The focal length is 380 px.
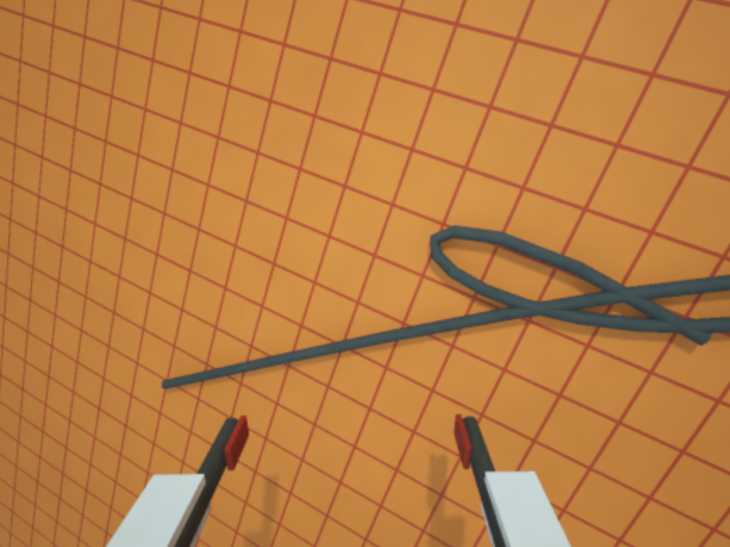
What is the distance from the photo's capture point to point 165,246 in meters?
0.253

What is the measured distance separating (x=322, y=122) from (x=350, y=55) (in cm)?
3.5

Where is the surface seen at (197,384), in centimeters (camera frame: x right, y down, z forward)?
(-11.4, 7.6, 26.0)

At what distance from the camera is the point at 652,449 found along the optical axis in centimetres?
16.7

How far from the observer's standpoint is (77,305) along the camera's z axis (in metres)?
0.291

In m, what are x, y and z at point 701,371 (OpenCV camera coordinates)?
(0.148, 0.043, 0.157)

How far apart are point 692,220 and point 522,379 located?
100 millimetres

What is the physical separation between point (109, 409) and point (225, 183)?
0.206m

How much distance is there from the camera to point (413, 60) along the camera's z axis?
184mm

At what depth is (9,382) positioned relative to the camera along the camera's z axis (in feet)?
1.102

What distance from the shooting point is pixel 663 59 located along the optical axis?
15.0 cm

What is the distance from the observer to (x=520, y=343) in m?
0.182

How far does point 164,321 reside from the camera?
26.3 centimetres

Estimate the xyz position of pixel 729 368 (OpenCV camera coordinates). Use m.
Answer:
(0.157, 0.041, 0.153)

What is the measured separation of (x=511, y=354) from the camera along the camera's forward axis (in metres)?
0.185
